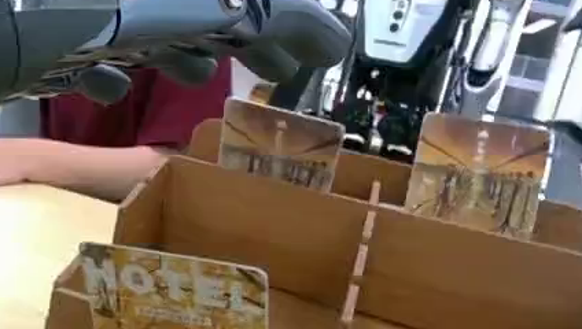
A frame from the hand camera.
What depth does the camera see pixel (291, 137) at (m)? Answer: 0.26 m.
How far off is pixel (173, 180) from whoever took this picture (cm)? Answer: 28 cm.
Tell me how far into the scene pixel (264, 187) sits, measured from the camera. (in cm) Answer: 27 cm.
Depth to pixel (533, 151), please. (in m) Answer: 0.27 m.
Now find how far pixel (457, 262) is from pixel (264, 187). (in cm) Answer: 9 cm.
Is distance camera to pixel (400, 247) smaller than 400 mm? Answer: Yes.
